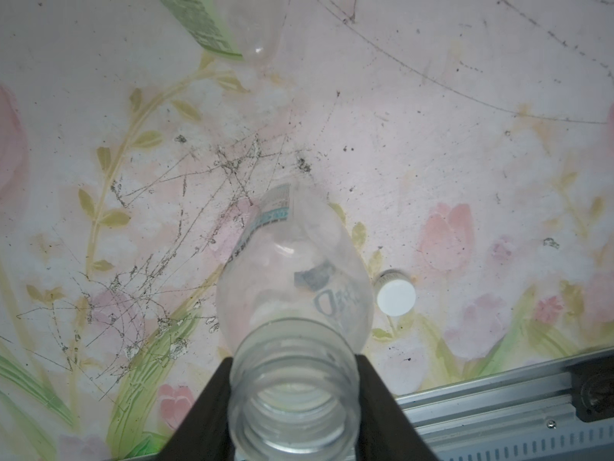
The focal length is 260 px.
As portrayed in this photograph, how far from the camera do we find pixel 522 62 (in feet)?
0.722

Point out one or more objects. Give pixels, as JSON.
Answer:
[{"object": "shorter bottle", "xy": [295, 276]}]

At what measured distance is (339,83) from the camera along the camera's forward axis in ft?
0.710

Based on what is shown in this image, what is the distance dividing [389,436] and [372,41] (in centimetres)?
24.1

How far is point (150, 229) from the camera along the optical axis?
0.792 feet

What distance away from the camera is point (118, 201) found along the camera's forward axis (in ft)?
0.764

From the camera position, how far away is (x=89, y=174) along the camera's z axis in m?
0.225

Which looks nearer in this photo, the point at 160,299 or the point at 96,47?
the point at 96,47

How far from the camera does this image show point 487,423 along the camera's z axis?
328 mm

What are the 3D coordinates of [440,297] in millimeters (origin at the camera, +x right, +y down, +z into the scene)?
(138, 65, 278)

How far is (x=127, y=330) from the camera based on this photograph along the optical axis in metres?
0.271

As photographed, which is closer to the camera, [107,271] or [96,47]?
[96,47]

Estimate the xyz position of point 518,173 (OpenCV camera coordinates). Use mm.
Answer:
(193, -49, 246)

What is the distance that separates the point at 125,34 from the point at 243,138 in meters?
0.118

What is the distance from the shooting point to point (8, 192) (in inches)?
8.84

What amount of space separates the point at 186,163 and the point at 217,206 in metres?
0.045

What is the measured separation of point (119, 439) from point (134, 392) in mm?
75

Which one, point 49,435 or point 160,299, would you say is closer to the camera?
point 160,299
